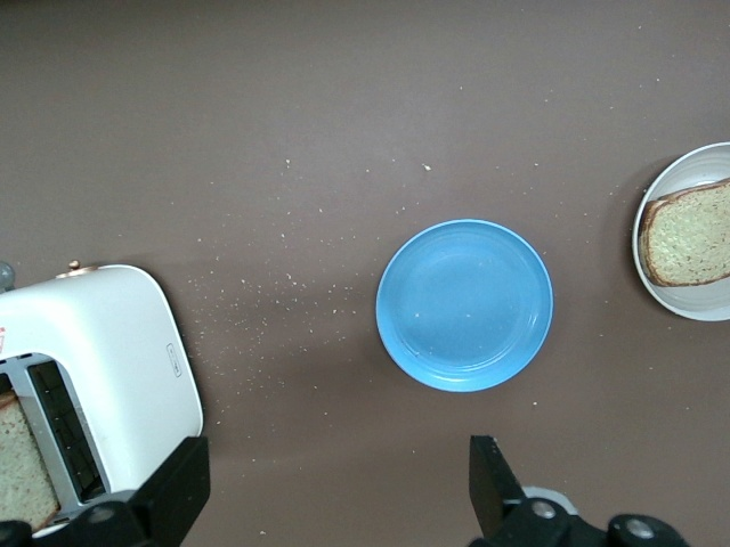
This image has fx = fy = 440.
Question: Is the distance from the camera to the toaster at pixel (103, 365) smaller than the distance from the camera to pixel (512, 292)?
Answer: yes

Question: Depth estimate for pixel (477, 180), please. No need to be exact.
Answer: approx. 50 centimeters

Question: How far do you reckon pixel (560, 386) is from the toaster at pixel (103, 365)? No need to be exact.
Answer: approx. 49 centimeters

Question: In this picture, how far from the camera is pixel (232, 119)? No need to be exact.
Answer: approx. 48 centimeters

